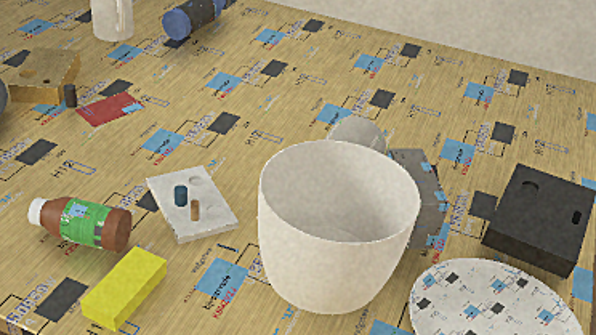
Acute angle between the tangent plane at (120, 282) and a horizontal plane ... 0°
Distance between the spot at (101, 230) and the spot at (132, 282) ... 3 in
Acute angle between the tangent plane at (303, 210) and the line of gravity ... 12°
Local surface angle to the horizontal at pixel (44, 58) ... 0°
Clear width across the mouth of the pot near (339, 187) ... 6 in
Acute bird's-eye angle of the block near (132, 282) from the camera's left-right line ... 65°
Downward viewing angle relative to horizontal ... 37°
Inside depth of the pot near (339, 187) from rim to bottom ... 4 in
